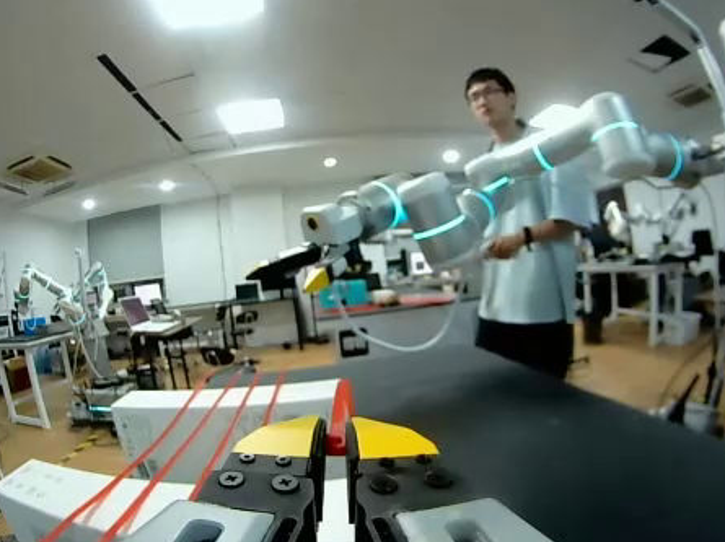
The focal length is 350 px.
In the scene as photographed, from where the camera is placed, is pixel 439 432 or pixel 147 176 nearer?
pixel 439 432

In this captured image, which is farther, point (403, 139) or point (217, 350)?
point (403, 139)

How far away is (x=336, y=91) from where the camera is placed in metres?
2.908

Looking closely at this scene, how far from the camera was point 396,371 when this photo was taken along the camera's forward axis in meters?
0.766

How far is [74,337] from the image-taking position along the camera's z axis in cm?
211.5

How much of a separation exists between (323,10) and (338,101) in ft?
4.496

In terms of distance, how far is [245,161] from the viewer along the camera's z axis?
3984mm

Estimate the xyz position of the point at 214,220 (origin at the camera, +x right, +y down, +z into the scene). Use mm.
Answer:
(-2308, -794, 5013)

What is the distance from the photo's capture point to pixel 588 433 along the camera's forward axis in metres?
0.338

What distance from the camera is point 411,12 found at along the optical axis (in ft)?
6.046

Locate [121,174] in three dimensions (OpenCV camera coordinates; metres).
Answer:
(-2.950, -1.198, 3.381)

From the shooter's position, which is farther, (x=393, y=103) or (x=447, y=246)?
(x=393, y=103)

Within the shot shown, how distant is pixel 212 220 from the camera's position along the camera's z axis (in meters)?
5.009

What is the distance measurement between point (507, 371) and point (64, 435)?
2.983m

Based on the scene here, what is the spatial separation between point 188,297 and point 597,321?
5.684 metres

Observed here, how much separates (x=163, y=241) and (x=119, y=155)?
2110 mm

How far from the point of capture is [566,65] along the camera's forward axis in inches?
96.48

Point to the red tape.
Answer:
[336,438]
